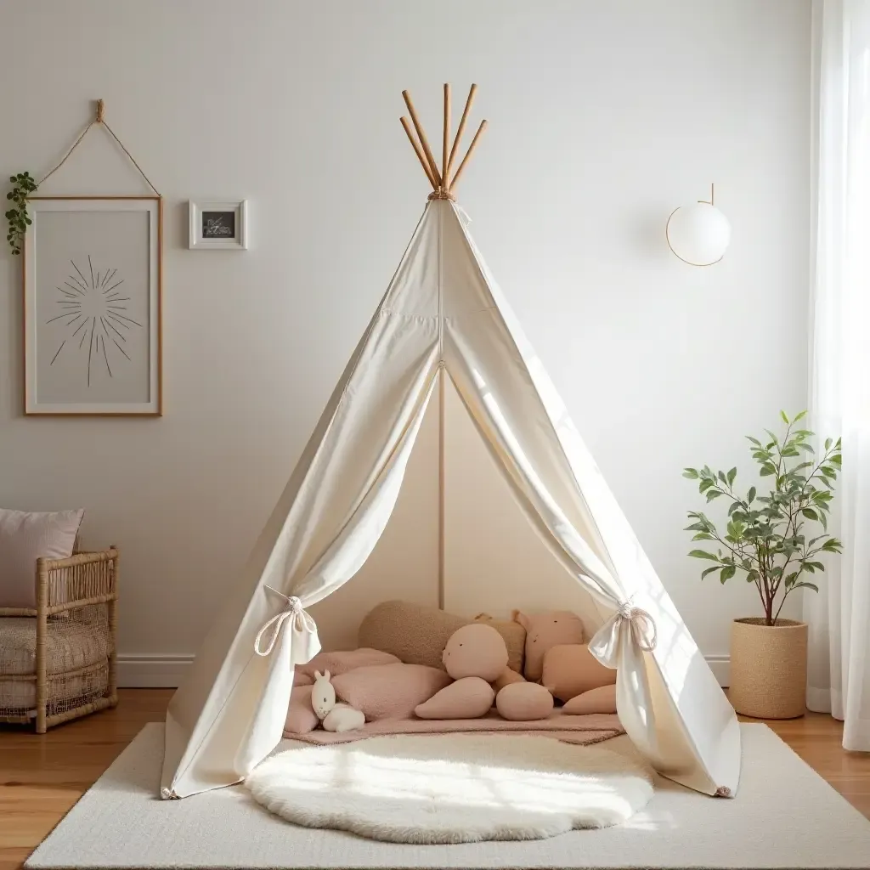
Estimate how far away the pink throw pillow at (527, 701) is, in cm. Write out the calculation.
Edge pixels: (495, 701), (553, 701)
Real size ≈ 18.8 cm
Size in the image = 553 - 495 = 58 px
Focal length ≈ 1010 px
Depth = focal length · real size / size in the image = 1010 · 18.8 / 58 = 327.4 cm
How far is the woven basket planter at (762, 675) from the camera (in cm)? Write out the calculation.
Edge pixels: (763, 618), (763, 719)
Real size ≈ 35.7 cm
Size in the image = 719 - 618 = 101 px
Depth = focal length · real size / size in the image = 1010 · 35.7 / 101 = 357.0 cm
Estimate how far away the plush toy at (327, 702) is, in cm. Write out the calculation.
Edge pixels: (315, 671), (361, 728)
Real size ≈ 22.8 cm
Size in the image = √((361 - 315)² + (728 - 671)²) = 73 px
Depth = focal length · real size / size in the image = 1010 · 22.8 / 73 = 315.5 cm
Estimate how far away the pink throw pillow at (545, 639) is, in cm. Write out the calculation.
Edge pixels: (513, 620), (581, 620)
Real size ≈ 24.5 cm
Size in the image = 581 - 513 = 68 px
Depth = focal length · real size / size in the image = 1010 · 24.5 / 68 = 363.9 cm
